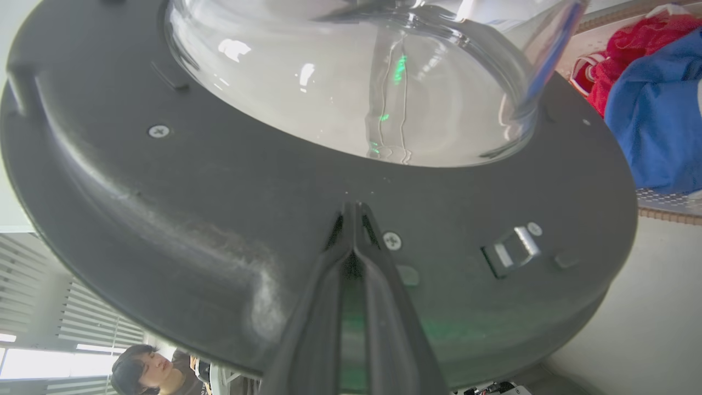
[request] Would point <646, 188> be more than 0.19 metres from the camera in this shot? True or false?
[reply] true
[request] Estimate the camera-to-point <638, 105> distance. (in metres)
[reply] 0.317 metres
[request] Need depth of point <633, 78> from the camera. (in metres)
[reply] 0.324 metres
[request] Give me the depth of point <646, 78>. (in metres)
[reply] 0.313 metres
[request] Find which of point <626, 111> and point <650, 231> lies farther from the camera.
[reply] point <650, 231>
